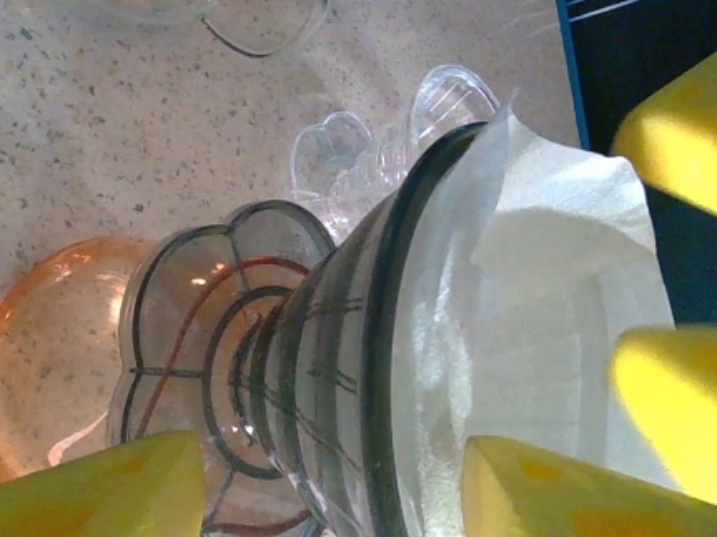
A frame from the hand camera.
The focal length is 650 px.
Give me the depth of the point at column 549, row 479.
Looking through the camera, the point at column 549, row 479 is about 7.8 cm away.

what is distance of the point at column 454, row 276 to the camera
The range from the camera to the point at column 454, row 276 is 9.5 cm.

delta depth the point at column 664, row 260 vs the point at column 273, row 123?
The extra depth of the point at column 664, row 260 over the point at column 273, row 123 is 38.4 cm.

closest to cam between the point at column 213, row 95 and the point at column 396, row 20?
Between the point at column 213, row 95 and the point at column 396, row 20, the one that comes first in depth is the point at column 213, row 95.

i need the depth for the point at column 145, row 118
The camera is separated from the point at column 145, row 118 by 25.6 cm.

